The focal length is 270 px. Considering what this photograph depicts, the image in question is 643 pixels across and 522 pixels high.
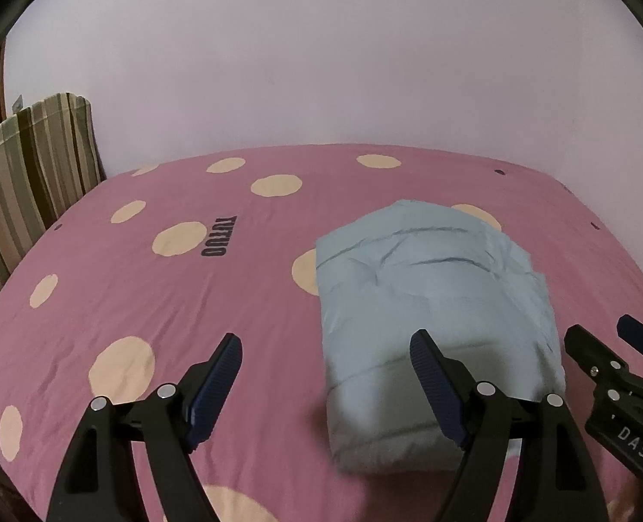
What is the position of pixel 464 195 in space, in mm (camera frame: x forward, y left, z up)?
(500, -310, 144)

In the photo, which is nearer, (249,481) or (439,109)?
(249,481)

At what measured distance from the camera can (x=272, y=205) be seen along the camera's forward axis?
1.558ft

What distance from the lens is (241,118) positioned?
2.267 ft

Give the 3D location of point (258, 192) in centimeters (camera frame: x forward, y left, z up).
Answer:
(51.5, 12.8, 14.1)

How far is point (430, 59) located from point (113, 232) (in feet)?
3.024

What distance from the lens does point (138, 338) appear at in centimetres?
25.6

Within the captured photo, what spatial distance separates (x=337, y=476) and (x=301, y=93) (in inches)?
32.02

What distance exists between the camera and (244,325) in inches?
11.12

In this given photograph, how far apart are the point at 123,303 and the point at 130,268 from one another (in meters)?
0.081

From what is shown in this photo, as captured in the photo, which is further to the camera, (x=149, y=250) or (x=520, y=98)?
(x=520, y=98)

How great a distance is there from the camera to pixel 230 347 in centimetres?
9.9

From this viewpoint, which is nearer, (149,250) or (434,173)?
(149,250)

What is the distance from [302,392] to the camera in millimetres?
222

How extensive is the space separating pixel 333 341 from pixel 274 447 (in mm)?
111

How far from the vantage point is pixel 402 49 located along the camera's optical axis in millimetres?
526

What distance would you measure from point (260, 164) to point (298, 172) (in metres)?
0.130

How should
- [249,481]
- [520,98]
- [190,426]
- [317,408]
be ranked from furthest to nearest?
[520,98] → [317,408] → [249,481] → [190,426]

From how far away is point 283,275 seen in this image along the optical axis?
0.341m

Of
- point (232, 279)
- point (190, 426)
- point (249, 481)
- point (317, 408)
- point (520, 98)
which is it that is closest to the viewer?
point (190, 426)

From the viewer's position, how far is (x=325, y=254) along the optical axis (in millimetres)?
324

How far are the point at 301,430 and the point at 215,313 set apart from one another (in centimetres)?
17.2

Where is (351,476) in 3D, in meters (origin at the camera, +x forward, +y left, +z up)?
(0.158, -0.023, -0.173)
